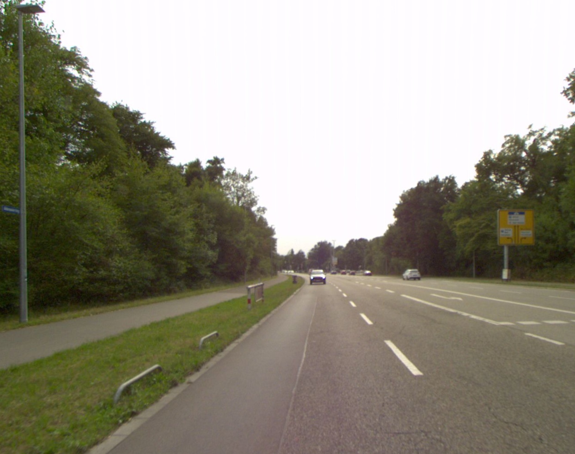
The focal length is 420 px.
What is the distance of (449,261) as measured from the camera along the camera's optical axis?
7340 cm

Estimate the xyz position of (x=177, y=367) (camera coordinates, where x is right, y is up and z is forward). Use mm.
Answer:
(-1894, -2481, 7303)

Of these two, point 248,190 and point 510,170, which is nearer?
point 510,170

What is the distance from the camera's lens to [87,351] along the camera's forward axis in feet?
28.5

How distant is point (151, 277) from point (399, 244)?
60862mm

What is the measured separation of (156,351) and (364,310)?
9.74 meters

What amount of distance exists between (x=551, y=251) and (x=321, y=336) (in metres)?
35.1

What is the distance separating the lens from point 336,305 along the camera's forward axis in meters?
19.7

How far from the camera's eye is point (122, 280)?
65.0 ft

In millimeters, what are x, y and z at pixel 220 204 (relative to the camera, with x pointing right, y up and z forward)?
(-6688, 2099, 45208)

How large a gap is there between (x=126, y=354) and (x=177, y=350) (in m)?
1.01

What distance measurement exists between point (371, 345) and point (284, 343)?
209cm

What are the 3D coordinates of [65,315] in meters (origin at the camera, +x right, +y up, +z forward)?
(-7.76, -3.19, 15.32)

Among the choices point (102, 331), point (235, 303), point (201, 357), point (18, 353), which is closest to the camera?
point (201, 357)

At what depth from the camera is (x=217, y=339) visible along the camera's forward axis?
9.69 meters

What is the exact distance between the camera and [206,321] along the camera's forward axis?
562 inches

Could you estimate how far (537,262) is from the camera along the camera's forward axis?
1506 inches

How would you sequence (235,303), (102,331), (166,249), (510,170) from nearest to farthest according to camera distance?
(102,331), (235,303), (166,249), (510,170)

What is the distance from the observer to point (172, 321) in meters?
13.5

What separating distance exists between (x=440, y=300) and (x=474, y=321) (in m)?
8.08

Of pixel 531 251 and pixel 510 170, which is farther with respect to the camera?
pixel 510 170

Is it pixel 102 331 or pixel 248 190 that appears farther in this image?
pixel 248 190

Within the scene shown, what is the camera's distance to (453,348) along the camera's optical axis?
27.0 ft
